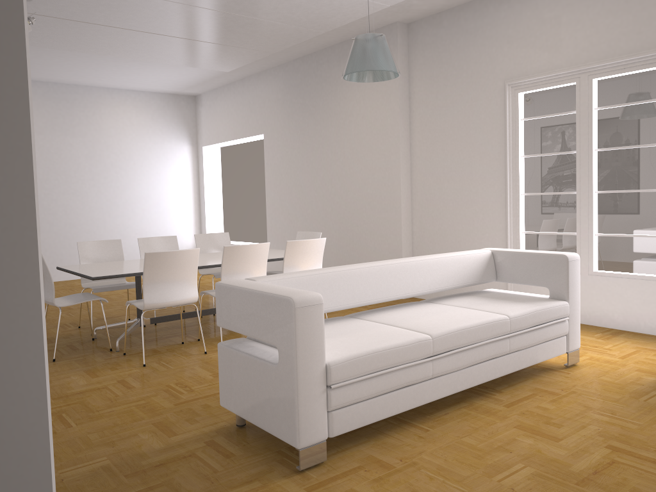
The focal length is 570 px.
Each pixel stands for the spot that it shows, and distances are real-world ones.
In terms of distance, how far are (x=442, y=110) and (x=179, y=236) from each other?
21.6 ft

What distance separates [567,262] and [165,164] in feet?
28.9

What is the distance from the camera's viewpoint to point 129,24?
6.33m

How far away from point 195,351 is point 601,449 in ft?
10.9

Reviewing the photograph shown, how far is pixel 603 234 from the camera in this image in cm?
546

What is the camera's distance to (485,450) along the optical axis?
2.90m

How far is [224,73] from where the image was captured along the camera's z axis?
9.65 m

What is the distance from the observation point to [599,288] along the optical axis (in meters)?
5.47

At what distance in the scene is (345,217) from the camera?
8102mm

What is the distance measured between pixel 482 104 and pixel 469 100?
0.61 ft

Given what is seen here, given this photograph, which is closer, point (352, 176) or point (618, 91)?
point (618, 91)

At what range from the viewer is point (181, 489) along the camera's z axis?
8.52ft

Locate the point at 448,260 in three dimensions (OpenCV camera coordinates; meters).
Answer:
(0.91, 0.20, 4.29)

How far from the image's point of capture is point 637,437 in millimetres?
2992

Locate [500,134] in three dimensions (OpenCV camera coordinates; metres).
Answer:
(1.89, -1.09, 6.23)

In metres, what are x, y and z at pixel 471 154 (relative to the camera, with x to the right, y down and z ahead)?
(1.65, -0.92, 6.55)

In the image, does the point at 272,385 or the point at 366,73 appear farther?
the point at 366,73

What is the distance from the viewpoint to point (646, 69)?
5.05 metres

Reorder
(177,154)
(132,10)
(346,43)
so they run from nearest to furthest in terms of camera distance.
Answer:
1. (132,10)
2. (346,43)
3. (177,154)

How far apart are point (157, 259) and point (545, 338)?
300 cm

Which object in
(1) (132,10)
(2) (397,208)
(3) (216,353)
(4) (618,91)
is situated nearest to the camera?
(3) (216,353)

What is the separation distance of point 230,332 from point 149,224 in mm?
6070

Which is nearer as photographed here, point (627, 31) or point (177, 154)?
point (627, 31)
